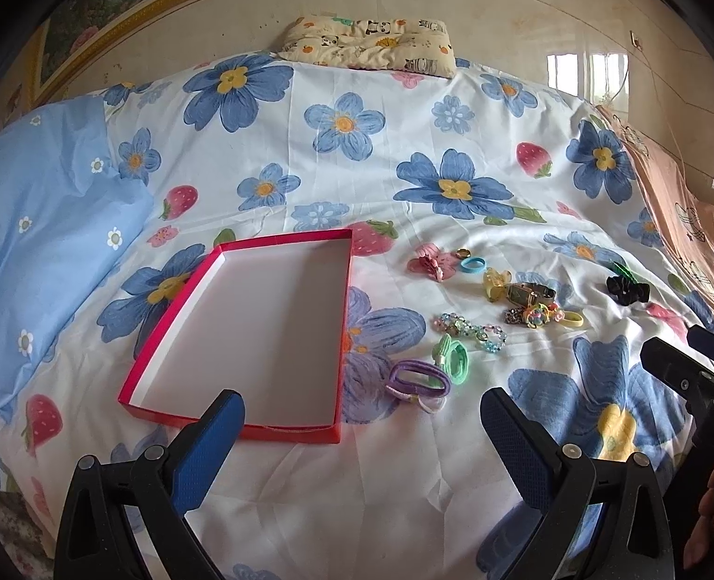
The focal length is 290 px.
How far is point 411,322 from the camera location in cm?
28.8

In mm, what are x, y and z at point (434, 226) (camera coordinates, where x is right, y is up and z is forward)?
(133, 112, 480)

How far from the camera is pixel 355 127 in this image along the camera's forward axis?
587mm

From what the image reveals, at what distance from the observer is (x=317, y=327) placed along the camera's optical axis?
0.28 m

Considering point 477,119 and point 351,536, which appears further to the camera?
point 477,119

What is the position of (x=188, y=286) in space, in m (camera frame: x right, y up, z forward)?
(-0.221, 0.008, 0.332)

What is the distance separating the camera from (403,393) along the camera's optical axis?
8.30 inches

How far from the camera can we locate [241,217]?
21.88 inches

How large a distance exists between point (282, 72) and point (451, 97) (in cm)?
41.3

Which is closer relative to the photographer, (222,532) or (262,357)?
(222,532)

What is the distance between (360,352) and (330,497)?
136 mm

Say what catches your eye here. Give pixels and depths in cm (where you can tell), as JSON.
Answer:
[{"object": "metal watch", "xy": [528, 292], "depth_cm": 29.5}, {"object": "pink clip", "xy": [429, 264], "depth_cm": 39.1}, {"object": "shallow red box", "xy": [340, 316]}, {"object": "patterned cushion", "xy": [372, 43]}, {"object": "purple hair tie", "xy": [419, 384]}, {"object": "bead bracelet", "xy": [469, 327]}]

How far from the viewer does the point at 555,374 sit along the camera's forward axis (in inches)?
7.96

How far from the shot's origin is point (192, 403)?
21.6cm

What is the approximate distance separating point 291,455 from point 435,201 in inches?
21.66

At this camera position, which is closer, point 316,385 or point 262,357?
point 316,385

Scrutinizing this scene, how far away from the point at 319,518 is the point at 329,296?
227mm

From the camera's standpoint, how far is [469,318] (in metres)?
0.29
